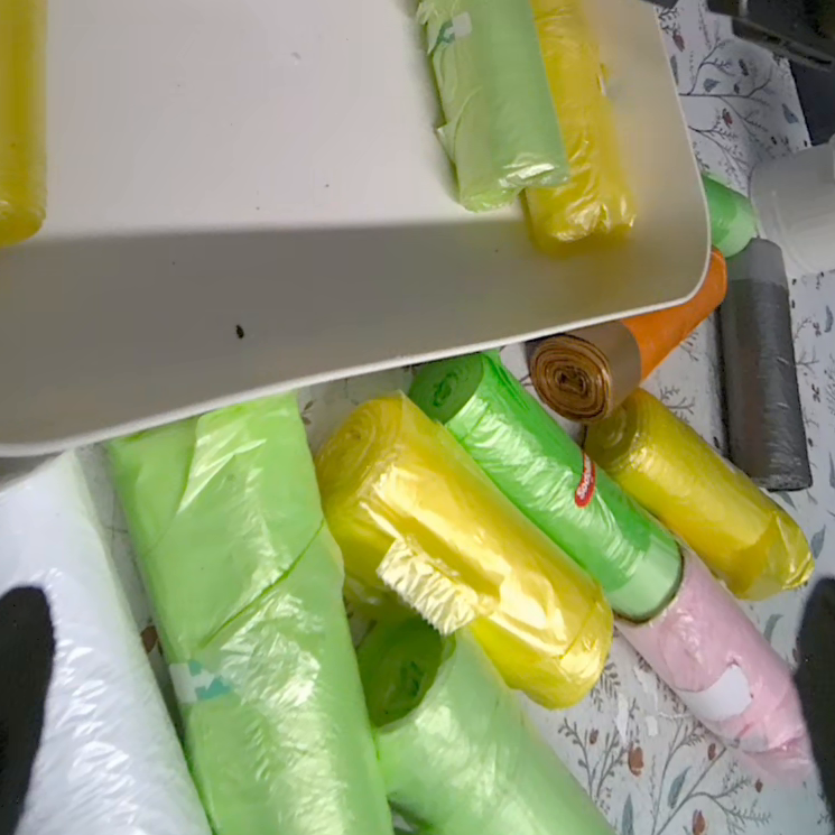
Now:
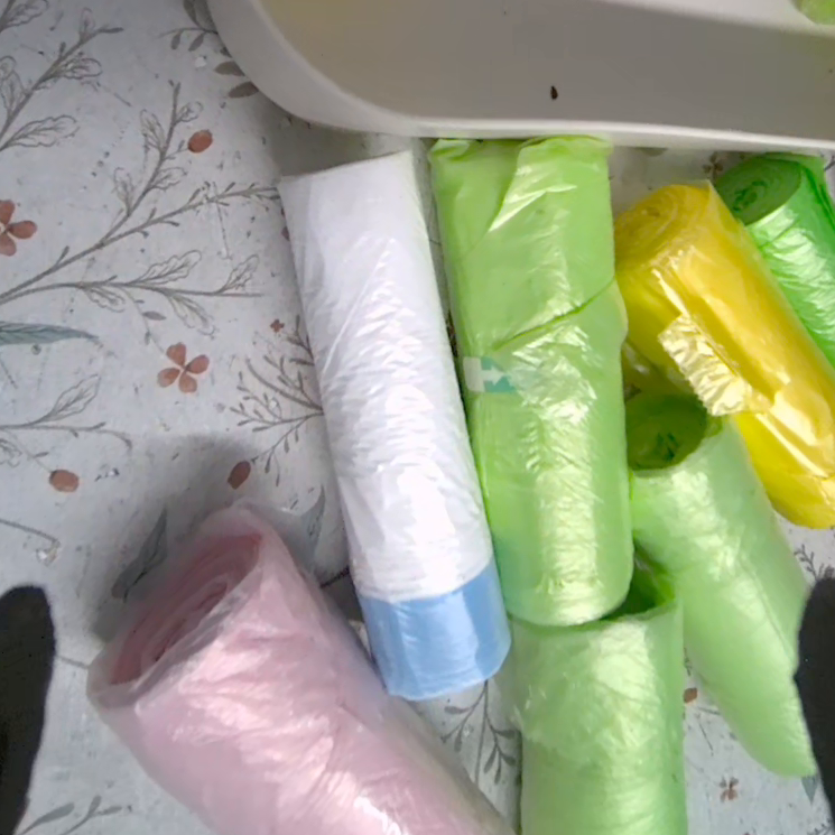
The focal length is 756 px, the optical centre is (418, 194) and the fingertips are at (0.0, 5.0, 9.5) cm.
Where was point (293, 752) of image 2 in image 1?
out of view
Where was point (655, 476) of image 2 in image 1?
[398, 727]
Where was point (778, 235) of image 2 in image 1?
[474, 425]
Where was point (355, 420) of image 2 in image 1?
[29, 812]
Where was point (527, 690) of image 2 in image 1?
out of view
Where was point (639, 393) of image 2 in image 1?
[375, 627]
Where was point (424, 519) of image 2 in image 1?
out of view
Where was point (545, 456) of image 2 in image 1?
[275, 757]
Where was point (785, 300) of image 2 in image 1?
[492, 487]
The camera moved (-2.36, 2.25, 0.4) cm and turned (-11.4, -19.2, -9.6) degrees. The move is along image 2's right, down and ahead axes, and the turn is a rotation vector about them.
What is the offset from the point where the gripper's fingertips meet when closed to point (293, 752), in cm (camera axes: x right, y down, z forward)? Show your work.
In image 1: out of view, so can't triangulate
Depth ≈ 19.5 cm
Right of the camera ≈ -3.3 cm
Down from the camera ≈ 13.5 cm
Offset = (right, down, depth) - fingertips = (-3.3, 13.5, 19.5) - (0.0, 5.0, 9.5) = (-3.3, 8.5, 10.0) cm
Would closing now pinch that exact spot? no
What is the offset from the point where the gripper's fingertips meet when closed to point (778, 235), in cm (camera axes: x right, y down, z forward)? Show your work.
In image 1: (474, 425)
Lens distortion: small, but non-square pixels can throw off triangulation
Depth ≈ 27.7 cm
Right of the camera = (x - centre x) × depth / focal length = (778 - 418) × 27.7 / 756 = 13.2 cm
Down from the camera = (y - centre y) × depth / focal length = (235 - 194) × 27.7 / 756 = 1.5 cm
Offset = (right, down, depth) - fingertips = (13.2, 1.5, 27.7) - (0.0, 5.0, 9.5) = (13.2, -3.5, 18.2) cm
Would closing now pinch that exact spot? no
